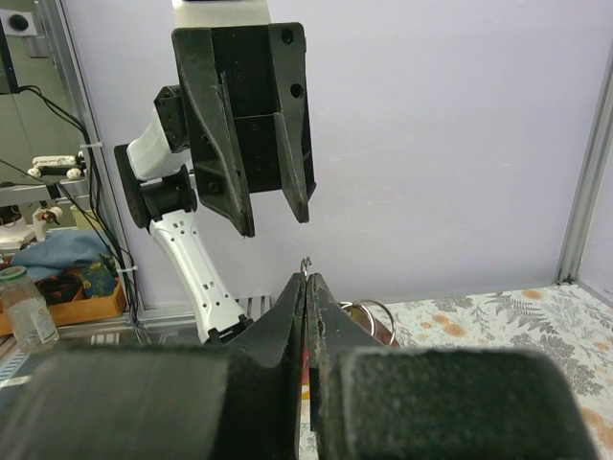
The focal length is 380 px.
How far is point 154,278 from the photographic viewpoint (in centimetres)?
82.2

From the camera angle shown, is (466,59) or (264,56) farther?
(466,59)

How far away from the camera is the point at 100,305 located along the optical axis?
78.9cm

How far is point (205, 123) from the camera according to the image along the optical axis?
0.198 meters

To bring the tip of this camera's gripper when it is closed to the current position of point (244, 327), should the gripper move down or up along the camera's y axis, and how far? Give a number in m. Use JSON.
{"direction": "down", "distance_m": 0.112}

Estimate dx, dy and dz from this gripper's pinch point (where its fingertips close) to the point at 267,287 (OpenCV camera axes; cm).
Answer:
(-9.6, 10.3, 71.4)

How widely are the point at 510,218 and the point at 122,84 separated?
84.5 cm

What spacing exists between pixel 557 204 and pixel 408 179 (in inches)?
14.32

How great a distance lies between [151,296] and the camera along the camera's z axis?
0.839 metres

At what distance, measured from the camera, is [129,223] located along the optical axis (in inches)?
30.06

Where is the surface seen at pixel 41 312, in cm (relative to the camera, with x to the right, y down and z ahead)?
(-51.1, 15.0, 70.6)

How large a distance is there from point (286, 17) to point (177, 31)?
52.4 centimetres

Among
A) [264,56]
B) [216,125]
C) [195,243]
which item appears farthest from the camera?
[195,243]

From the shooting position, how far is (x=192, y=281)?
524 mm

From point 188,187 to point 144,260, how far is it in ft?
1.025

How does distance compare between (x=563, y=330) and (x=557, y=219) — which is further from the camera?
(x=557, y=219)

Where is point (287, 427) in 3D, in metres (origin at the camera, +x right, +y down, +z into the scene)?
(-0.004, 0.032, 0.061)

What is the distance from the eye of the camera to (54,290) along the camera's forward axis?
79.0cm

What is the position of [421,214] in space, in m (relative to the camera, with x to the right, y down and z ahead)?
(0.246, -0.044, 0.823)

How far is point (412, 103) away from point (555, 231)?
0.473 meters

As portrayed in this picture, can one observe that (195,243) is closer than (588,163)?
Yes

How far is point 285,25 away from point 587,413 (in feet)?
2.142

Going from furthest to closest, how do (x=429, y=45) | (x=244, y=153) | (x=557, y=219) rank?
(x=557, y=219)
(x=429, y=45)
(x=244, y=153)

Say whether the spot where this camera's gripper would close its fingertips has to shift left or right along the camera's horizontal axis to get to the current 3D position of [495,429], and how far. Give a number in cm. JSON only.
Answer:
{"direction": "right", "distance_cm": 1.6}

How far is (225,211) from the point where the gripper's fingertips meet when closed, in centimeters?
8.5

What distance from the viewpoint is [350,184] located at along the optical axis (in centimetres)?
78.2

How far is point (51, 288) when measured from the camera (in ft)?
2.615
